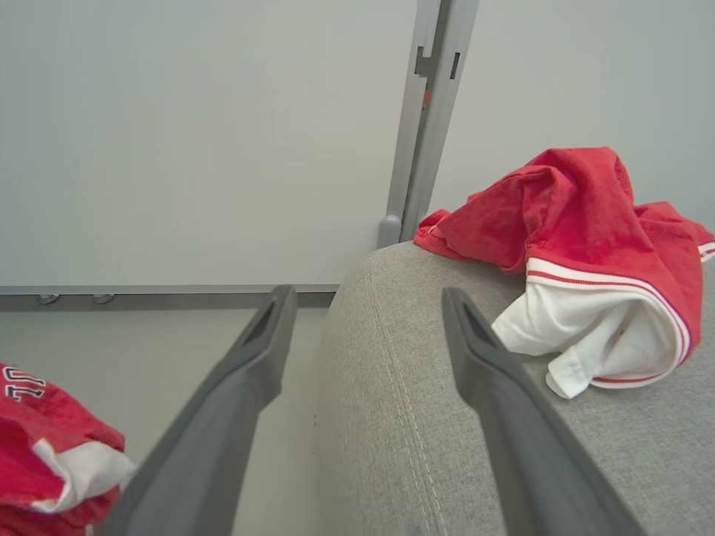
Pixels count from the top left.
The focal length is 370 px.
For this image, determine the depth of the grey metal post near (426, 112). Estimated at 60.0 cm.
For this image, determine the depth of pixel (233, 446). Estimated at 6.7 cm.
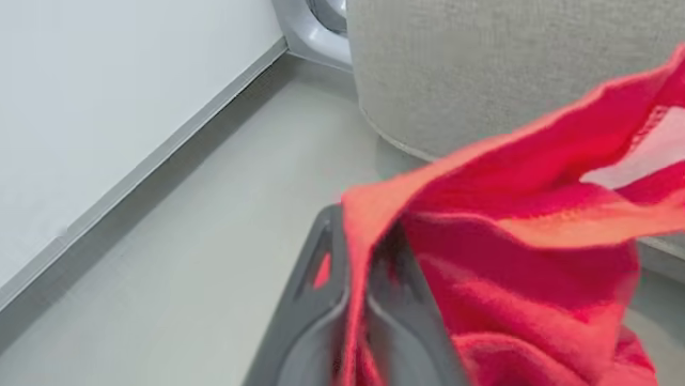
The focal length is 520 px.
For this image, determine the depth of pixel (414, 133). Estimated at 45.8 cm.
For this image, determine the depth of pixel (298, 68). Estimated at 79.4 cm.
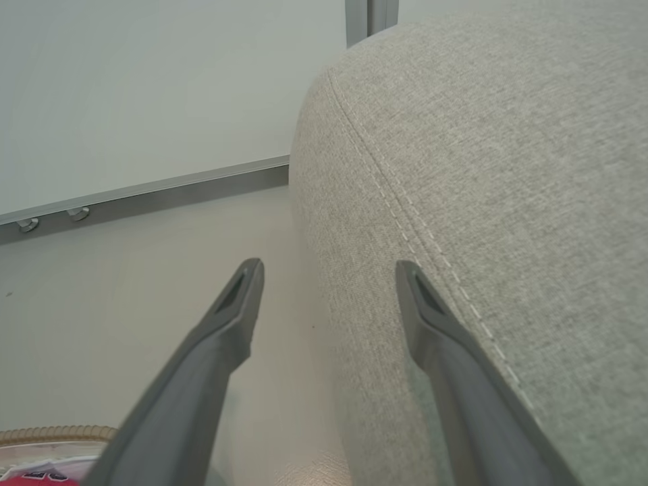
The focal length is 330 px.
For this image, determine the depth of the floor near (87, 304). Estimated at 53.7 cm.
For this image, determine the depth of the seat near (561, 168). Estimated at 11.2 cm.
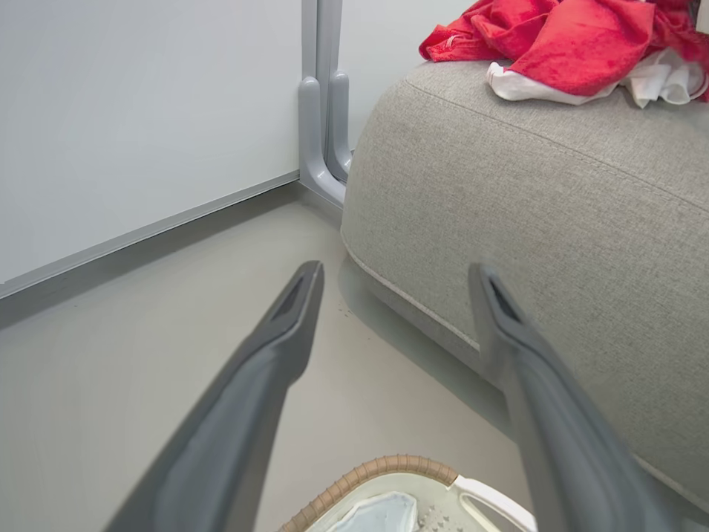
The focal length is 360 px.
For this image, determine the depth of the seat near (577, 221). Estimated at 27.1 cm.
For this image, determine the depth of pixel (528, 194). Estimated at 29.1 cm.
